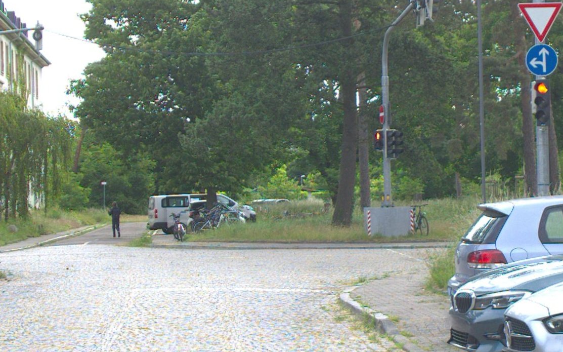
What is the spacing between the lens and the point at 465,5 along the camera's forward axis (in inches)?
2106

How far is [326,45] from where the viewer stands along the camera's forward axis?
59.1m

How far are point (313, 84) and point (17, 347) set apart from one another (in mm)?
42853

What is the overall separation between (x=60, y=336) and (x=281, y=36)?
41660 mm

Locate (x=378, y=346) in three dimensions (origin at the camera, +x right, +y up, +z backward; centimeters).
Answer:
(101, -177, -1809)

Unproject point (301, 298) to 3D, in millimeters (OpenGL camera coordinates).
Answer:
(305, -1831, -26103)

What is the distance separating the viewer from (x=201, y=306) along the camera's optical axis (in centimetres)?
2405

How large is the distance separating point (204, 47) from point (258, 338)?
53605mm

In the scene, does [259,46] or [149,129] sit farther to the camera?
[149,129]

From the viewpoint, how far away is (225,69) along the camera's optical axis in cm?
7161

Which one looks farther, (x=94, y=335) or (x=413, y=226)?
(x=413, y=226)

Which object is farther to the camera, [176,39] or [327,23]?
[176,39]

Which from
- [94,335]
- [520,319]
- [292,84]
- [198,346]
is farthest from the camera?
[292,84]

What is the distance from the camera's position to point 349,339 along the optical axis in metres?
18.8

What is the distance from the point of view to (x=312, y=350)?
16.9m

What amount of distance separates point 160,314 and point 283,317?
6.29 ft

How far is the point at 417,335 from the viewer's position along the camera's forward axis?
61.7ft

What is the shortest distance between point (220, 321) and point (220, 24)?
51859 millimetres

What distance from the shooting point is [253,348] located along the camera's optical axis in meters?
17.2

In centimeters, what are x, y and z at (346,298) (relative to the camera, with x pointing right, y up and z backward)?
(97, -183, -2609)

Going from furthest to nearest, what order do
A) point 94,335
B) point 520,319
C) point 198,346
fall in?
point 94,335 → point 198,346 → point 520,319

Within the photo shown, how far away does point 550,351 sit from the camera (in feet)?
39.5

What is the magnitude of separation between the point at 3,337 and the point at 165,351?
127 inches
